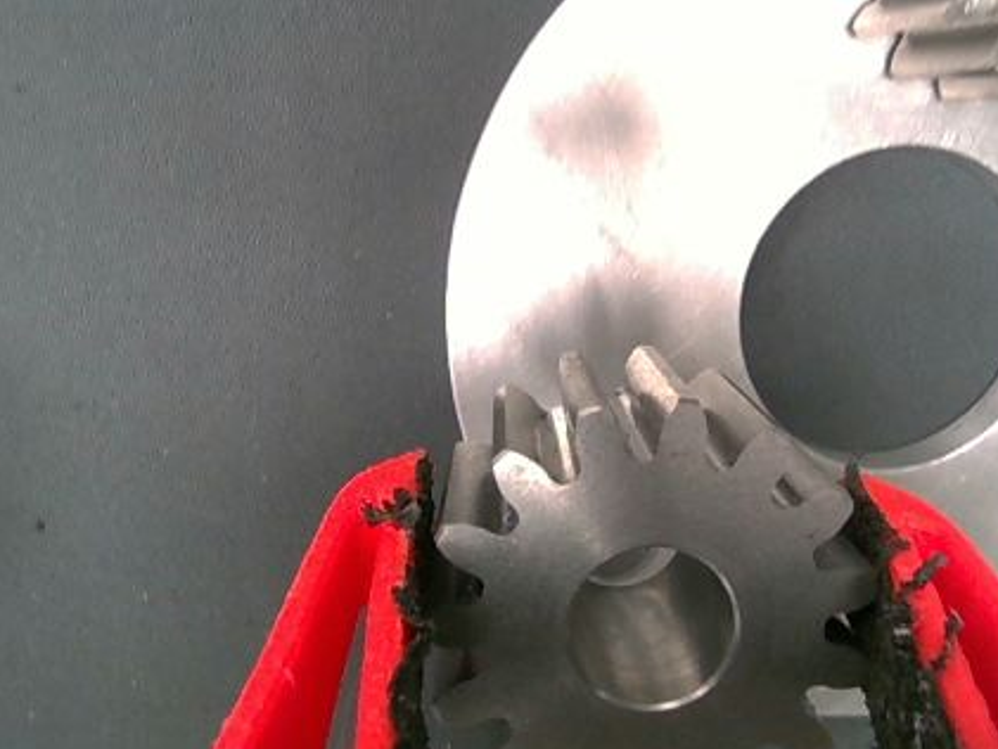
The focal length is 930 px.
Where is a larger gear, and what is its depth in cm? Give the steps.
Location: (653, 546)
Opposite edges: (482, 589), (871, 589)
Apparent size = 871 - 482 = 389 px
Actual size: about 3.5 cm
Distance = focal length * actual size / apparent size = 930 * 3.5 / 389 = 8.4 cm
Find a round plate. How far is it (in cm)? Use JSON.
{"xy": [700, 84], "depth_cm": 13.9}
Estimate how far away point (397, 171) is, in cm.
14.2
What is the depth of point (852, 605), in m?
0.083
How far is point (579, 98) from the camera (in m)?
0.138
